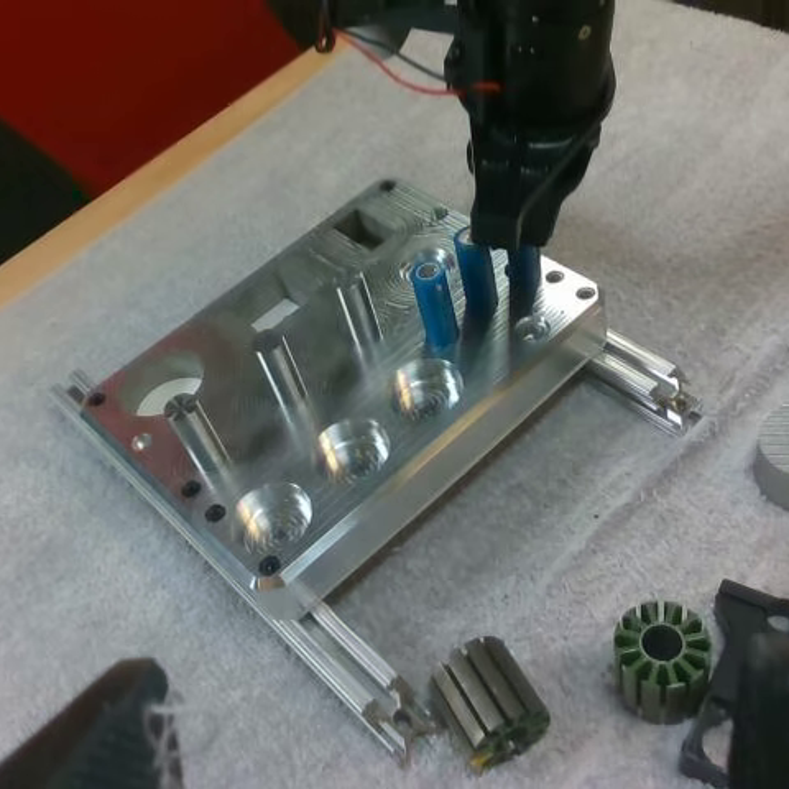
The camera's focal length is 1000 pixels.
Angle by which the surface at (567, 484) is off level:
0°
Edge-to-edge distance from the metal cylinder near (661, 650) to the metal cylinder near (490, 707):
3.2 cm
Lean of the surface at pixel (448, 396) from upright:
84°
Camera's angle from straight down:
42°
